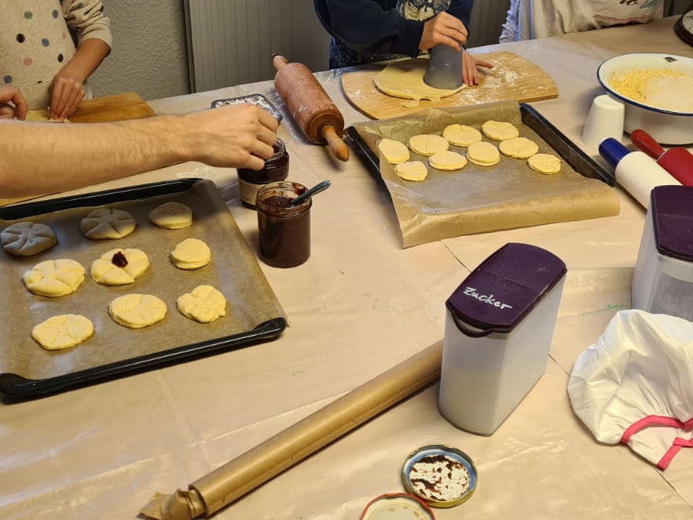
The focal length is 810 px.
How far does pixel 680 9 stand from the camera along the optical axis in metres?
3.87

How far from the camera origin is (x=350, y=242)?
1.46m

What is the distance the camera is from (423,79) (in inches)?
78.0

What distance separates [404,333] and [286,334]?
0.18 meters

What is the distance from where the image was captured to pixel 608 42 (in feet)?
7.42

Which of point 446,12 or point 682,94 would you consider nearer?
point 682,94

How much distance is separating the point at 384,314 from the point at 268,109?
0.75 m

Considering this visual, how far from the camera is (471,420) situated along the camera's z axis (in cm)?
108

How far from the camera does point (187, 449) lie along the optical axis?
1067 mm

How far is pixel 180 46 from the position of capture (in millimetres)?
3274

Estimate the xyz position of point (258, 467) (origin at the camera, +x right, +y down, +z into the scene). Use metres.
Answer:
(-0.11, 0.25, 1.00)

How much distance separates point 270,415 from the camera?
1.11 meters

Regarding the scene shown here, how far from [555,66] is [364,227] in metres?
0.93

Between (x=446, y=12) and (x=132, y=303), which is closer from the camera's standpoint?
(x=132, y=303)

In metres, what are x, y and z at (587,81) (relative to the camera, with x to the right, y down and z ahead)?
(0.62, -0.46, 2.04)

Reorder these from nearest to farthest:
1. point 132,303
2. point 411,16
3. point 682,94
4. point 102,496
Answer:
point 102,496 < point 132,303 < point 682,94 < point 411,16

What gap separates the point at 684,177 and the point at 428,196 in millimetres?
517

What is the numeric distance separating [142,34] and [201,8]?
25 cm

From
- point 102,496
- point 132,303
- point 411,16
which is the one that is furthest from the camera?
point 411,16

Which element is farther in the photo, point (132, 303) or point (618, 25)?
point (618, 25)

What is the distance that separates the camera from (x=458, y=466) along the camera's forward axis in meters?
1.04

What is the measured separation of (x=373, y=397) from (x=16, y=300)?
579mm

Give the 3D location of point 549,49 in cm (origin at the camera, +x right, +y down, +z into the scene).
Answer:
(57, -59, 221)
